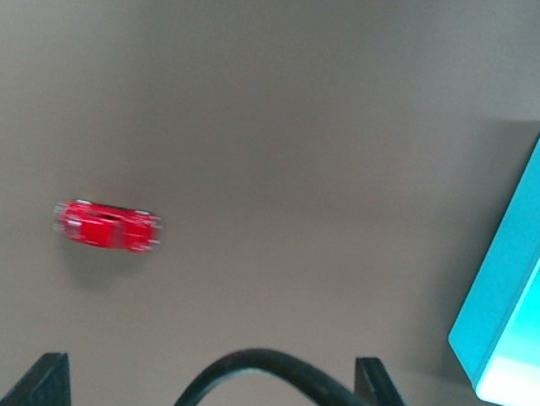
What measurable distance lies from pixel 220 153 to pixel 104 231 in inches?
5.81

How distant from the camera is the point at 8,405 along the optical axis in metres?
0.116

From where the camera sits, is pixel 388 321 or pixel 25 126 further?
pixel 388 321

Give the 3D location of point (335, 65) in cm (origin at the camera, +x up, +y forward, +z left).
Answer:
(14.0, 49.6, -6.7)

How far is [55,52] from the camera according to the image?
0.478 metres

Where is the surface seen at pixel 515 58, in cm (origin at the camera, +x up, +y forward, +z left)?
(14.9, 50.5, -25.2)

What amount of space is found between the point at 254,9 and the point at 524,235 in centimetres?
35.5

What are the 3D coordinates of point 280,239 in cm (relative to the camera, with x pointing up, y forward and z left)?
(-4.0, 54.6, -1.1)

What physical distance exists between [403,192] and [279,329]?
21.2cm

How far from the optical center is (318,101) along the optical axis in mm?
505

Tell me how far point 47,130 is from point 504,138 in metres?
0.487

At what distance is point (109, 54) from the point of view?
48.1 cm

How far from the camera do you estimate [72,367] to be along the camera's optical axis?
57.2cm

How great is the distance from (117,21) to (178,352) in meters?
0.375

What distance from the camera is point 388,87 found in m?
0.506

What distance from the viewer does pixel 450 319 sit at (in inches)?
23.00

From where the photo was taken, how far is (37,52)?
477 millimetres

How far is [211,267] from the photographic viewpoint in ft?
1.803

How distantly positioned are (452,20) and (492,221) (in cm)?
22.4

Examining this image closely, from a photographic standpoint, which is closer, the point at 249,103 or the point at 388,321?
the point at 249,103

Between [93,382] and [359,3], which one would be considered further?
[93,382]
